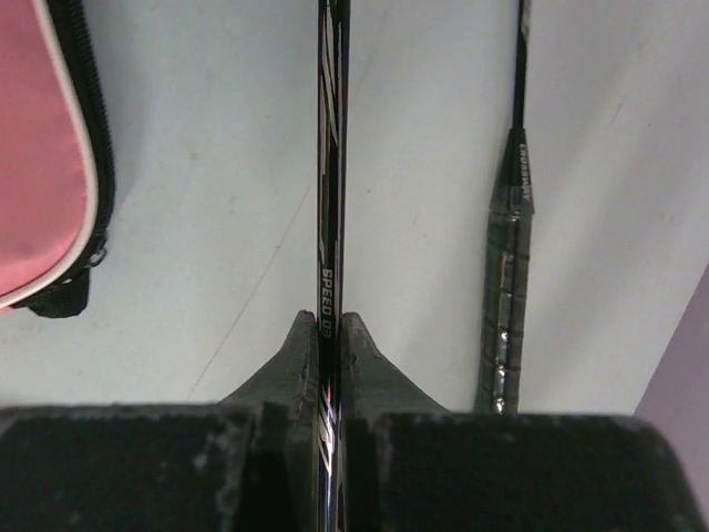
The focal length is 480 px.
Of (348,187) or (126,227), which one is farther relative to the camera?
(348,187)

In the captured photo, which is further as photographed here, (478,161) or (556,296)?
(556,296)

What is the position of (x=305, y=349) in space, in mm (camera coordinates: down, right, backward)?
(19, -11, -110)

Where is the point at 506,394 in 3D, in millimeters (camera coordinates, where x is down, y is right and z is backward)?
(83, 98, -312)

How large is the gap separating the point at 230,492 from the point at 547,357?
36.7 cm

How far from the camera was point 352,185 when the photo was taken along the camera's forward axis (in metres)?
0.24

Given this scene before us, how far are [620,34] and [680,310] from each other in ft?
0.94

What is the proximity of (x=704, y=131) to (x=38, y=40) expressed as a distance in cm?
49.2

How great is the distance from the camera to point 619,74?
0.34 meters

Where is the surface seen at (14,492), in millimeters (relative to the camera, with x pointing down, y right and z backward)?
(15, -22, -30)

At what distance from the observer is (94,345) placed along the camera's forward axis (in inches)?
7.40

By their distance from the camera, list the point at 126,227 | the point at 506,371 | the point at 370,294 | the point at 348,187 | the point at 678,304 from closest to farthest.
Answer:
1. the point at 126,227
2. the point at 348,187
3. the point at 370,294
4. the point at 506,371
5. the point at 678,304

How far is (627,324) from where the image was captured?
0.42 meters

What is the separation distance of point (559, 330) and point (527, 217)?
125mm

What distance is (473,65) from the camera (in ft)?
0.87

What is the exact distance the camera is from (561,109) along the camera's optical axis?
0.31 m

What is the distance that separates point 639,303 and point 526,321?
0.16m

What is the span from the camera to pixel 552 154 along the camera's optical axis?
12.53 inches

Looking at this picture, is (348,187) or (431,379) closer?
(348,187)

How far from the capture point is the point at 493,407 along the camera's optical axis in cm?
31.5

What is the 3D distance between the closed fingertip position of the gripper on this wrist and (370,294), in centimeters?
11.2

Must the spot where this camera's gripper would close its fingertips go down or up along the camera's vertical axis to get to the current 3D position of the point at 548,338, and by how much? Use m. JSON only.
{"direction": "down", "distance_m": 0.036}

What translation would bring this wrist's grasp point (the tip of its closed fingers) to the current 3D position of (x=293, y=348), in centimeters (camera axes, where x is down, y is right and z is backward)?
(0.1, -0.7, 3.8)

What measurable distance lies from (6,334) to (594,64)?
36.4 cm

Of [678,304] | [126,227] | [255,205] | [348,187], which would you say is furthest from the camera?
[678,304]

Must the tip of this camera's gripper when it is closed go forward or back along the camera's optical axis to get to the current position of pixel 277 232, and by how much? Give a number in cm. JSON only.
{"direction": "forward", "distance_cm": 7.2}

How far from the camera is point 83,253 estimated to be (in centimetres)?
14.9
